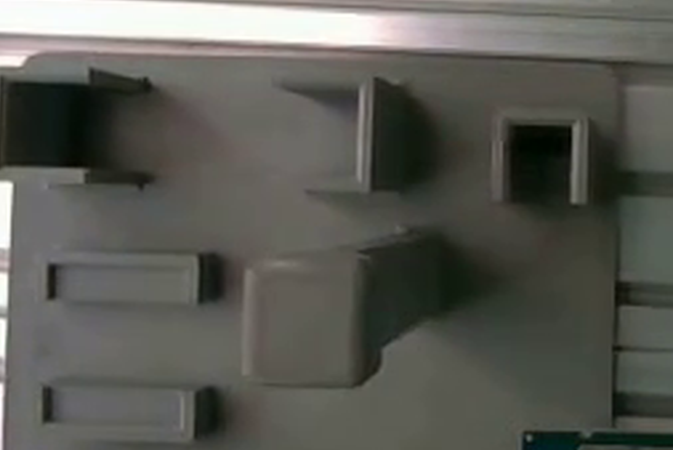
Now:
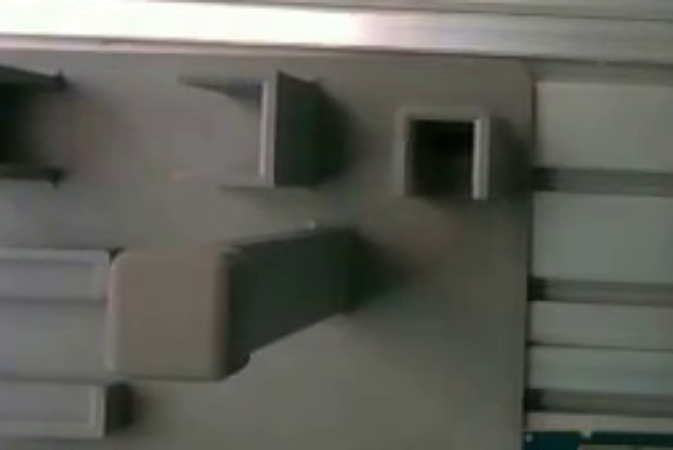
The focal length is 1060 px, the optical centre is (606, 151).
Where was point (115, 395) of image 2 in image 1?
[203, 400]
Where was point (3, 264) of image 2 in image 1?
[91, 269]
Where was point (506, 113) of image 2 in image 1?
[597, 117]
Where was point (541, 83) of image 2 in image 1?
[628, 87]
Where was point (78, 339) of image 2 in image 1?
[164, 344]
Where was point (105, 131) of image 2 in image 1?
[190, 136]
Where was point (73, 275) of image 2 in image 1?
[160, 280]
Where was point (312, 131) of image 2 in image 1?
[401, 136]
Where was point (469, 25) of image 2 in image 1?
[555, 28]
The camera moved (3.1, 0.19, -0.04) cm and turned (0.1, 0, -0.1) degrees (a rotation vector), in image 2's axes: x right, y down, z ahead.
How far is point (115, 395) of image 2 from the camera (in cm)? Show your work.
Same point in image 1: (203, 400)
Lens distortion: small
Corrected for the turn = (203, 400) rotated by (-0.1, 0, 0.1) degrees = (202, 401)
Parallax in x = 202 − 115 = 87 px
Pixels from centre = 202 − 606 = -404 px
Depth = (focal length × move right − pixels from centre × move ahead) / parallax = (1060 × 3.1 − (-404) × (-0.04)) / 87 = (3286 − 16.16) / 87 = 3269.84 / 87 = 37.6 cm
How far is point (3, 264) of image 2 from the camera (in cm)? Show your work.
Same point in image 1: (91, 269)
Lens distortion: small
Corrected for the turn = (91, 269) rotated by (-0.1, 0, 0.1) degrees = (91, 270)
Parallax in x = 91 − 3 = 88 px
Pixels from centre = 91 − 606 = -515 px
Depth = (focal length × move right − pixels from centre × move ahead) / parallax = (1060 × 3.1 − (-515) × (-0.04)) / 88 = (3286 − 20.6) / 88 = 3265.4 / 88 = 37.1 cm
